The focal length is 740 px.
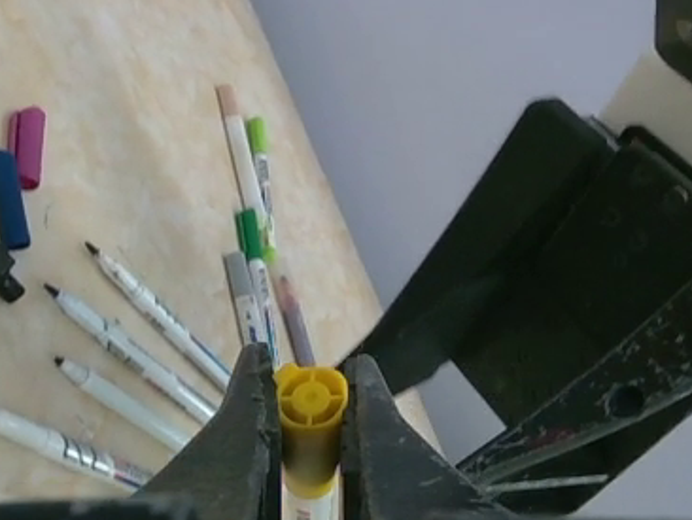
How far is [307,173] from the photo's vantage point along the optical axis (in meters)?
0.685

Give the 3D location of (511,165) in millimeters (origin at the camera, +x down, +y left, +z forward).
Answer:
(-26, -46, 207)

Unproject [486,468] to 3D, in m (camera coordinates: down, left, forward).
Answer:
(0.052, -0.035, 0.186)

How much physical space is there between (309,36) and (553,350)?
613 millimetres

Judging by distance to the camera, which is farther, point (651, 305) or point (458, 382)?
point (458, 382)

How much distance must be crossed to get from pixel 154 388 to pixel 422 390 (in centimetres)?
44.1

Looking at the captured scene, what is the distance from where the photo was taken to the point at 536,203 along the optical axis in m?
0.203

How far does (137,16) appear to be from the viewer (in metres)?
0.489

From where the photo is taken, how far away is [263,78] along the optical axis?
26.53 inches

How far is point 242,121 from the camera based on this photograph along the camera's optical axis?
0.588 meters

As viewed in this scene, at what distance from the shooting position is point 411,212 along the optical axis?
0.764 meters

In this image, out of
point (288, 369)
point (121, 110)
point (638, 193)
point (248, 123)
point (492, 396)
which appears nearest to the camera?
point (288, 369)

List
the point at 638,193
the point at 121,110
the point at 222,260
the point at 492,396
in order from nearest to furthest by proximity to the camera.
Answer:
the point at 638,193
the point at 492,396
the point at 121,110
the point at 222,260

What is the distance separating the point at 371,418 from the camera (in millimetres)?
104

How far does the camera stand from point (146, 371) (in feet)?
1.106

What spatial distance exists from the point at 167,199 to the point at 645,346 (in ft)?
1.015

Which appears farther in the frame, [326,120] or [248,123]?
[326,120]

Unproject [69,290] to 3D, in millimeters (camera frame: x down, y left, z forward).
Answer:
(13, 122, 320)

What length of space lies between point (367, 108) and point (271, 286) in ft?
1.028

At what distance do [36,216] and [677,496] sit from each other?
66.1 cm

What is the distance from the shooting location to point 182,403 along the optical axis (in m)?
0.356

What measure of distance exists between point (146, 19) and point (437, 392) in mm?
452
